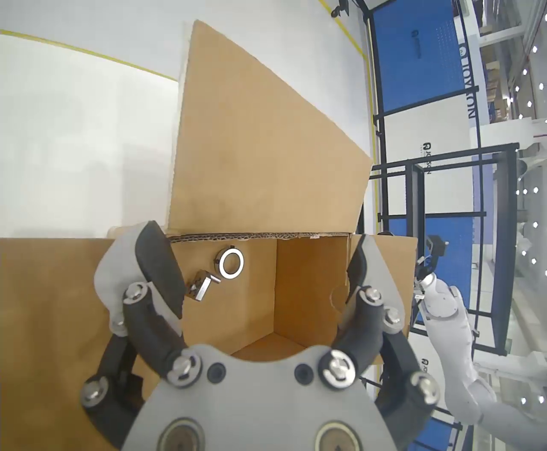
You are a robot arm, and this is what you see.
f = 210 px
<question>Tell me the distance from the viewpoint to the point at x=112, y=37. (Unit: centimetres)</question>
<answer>72.3 cm.</answer>
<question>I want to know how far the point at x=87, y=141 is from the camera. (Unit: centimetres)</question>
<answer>21.2 cm.</answer>
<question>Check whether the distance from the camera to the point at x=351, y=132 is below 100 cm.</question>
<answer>No.</answer>
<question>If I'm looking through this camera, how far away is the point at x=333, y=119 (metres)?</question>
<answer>1.918 m.</answer>
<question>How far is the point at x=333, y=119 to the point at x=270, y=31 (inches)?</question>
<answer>36.2 in.</answer>
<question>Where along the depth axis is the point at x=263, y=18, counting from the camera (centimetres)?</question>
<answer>125.3 cm.</answer>
